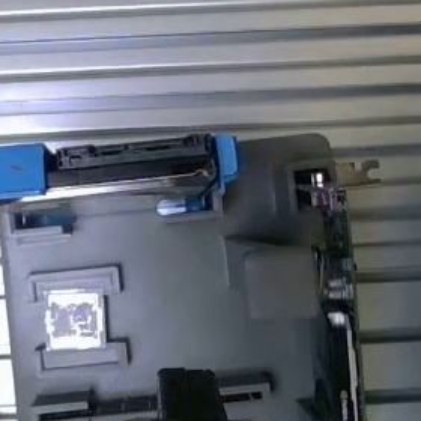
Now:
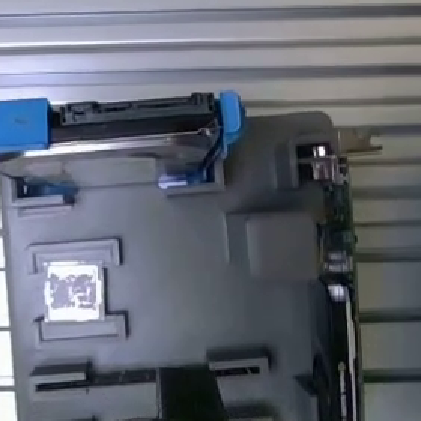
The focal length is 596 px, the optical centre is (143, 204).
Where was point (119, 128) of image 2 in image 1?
[115, 171]
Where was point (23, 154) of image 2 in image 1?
[20, 199]
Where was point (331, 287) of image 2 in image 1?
[331, 315]
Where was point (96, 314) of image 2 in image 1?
[98, 342]
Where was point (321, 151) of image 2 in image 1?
[318, 178]
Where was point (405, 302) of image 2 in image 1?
[406, 322]
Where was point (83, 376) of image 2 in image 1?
[85, 405]
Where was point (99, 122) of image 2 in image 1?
[96, 166]
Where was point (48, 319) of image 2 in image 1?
[50, 348]
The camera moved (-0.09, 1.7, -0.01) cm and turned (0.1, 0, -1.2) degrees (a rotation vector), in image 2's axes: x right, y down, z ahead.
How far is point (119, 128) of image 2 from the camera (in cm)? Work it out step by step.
Match in image 1: (115, 171)
Lens distortion: small
Corrected for the turn = (115, 171) rotated by (-0.1, 0, 1.2) degrees = (116, 171)
Shift in y = 171 - 128 = 43 px
Pixels from centre = 171 - 204 = -33 px
Depth = (focal length * move down - pixels from centre * move ahead) / shift = (596 * 1.7 - (-33) * (-0.01)) / 43 = (1013.2 - 0.33) / 43 = 1012.87 / 43 = 23.6 cm
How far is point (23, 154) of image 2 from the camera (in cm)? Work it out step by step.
Match in image 1: (20, 199)
Lens distortion: small
Corrected for the turn = (20, 199) rotated by (-0.1, 0, 1.2) degrees = (20, 197)
Shift in y = 197 - 154 = 43 px
Pixels from centre = 197 - 204 = -7 px
Depth = (focal length * move down - pixels from centre * move ahead) / shift = (596 * 1.7 - (-7) * (-0.01)) / 43 = (1013.2 - 0.07) / 43 = 1013.13 / 43 = 23.6 cm
